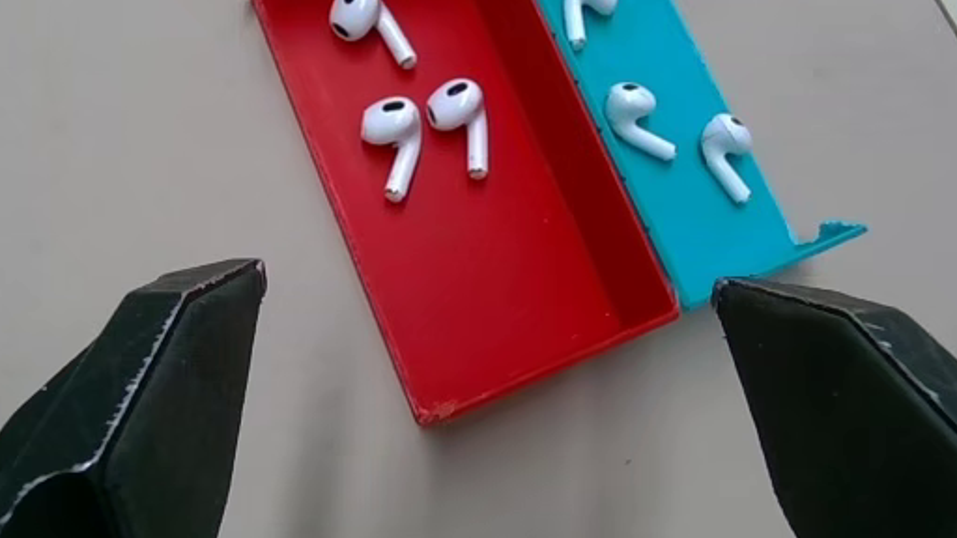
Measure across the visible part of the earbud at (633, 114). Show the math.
Actual span ≈ 2.5 cm
Opposite edges: (620, 82), (649, 153)
Apparent span = sqrt((649 - 620)^2 + (153 - 82)^2) = 77 px
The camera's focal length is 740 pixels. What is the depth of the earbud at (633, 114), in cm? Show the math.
Distance from the camera = focal length * actual span / apparent span = 740 * 2.5 / 77 = 24.0 cm
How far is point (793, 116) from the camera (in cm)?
27.1
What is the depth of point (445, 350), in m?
0.210
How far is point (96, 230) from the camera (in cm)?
20.0
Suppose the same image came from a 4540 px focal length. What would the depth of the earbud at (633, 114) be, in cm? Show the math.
Distance from the camera = focal length * actual span / apparent span = 4540 * 2.5 / 77 = 147.4 cm
